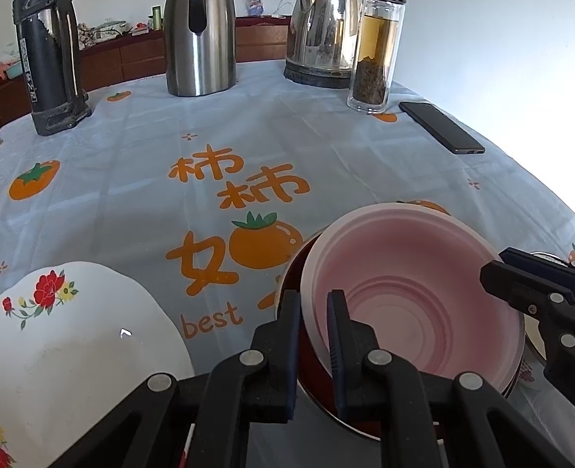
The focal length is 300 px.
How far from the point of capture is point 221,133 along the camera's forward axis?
1.169ft

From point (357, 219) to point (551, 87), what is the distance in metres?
1.547

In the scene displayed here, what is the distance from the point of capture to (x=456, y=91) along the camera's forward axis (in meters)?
1.494

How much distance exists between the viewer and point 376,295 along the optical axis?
17.5 cm

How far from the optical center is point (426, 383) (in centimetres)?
7.0

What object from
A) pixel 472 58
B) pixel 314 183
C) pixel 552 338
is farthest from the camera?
pixel 472 58

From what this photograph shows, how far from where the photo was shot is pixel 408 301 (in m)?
0.173

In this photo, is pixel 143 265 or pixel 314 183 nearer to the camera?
pixel 143 265

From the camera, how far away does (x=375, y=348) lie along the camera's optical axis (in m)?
0.086

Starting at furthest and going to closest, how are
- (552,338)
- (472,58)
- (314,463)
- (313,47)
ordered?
(472,58) > (313,47) > (314,463) > (552,338)

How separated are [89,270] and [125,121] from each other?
340mm

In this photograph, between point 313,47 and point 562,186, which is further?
point 562,186

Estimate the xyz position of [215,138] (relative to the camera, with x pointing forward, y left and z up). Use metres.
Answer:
(0.347, 0.090, 0.116)

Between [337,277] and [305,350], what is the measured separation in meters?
0.053

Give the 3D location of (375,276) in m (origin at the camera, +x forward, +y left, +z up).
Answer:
(0.173, -0.052, -0.026)

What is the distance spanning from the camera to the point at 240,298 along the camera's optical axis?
0.196 m

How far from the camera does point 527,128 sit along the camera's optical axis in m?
1.089

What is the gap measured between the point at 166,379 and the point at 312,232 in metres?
0.182

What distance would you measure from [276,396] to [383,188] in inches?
9.98

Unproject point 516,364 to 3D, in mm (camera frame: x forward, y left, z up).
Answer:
(99, -104, -62)

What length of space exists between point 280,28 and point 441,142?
196.2 cm

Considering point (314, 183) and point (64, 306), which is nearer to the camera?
point (64, 306)

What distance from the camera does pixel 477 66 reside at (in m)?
1.255
